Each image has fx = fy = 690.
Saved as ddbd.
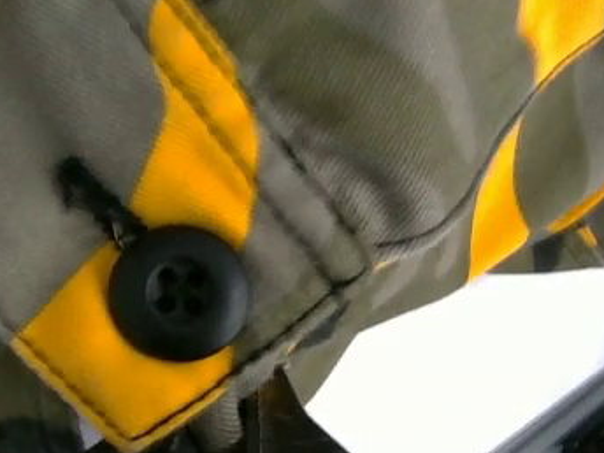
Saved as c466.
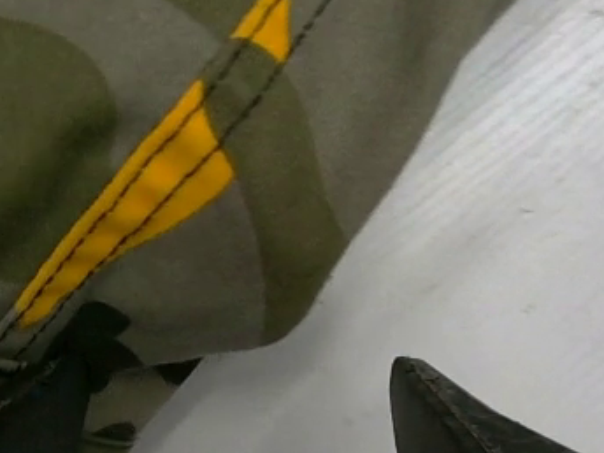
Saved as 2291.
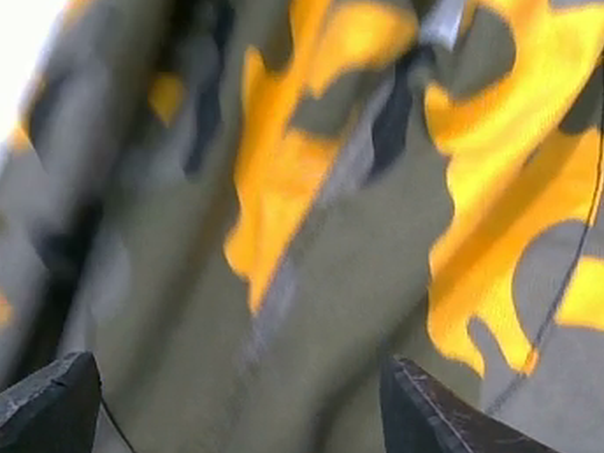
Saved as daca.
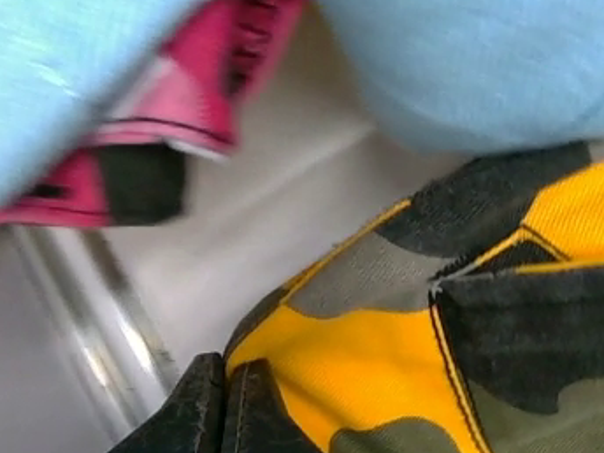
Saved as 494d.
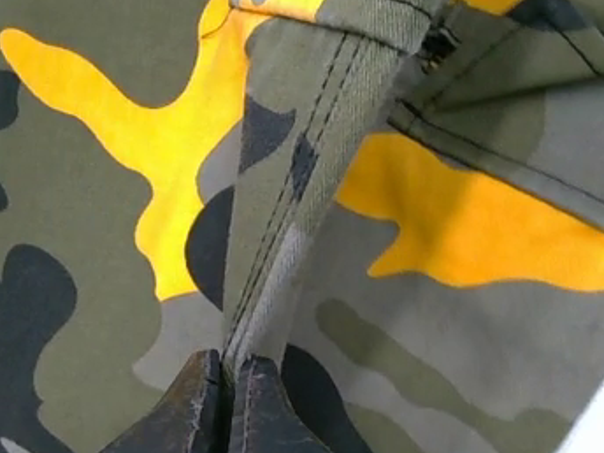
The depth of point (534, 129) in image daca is 11.3 centimeters.
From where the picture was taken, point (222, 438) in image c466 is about 18.4 centimeters away.
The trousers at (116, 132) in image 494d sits 24.6 centimeters from the camera.
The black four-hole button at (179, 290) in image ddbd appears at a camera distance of 8.5 centimeters.
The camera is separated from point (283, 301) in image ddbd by 9.1 centimeters.
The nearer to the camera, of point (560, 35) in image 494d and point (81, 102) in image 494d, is point (560, 35) in image 494d.
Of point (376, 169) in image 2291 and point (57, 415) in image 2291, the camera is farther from point (376, 169) in image 2291.
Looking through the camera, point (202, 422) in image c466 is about 18.3 centimeters away.
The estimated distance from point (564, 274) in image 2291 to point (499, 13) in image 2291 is 8.7 centimeters.
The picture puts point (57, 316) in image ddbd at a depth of 8.4 centimeters.
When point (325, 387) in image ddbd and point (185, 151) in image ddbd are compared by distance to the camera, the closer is point (185, 151) in image ddbd.
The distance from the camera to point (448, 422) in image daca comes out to 14.3 centimeters.
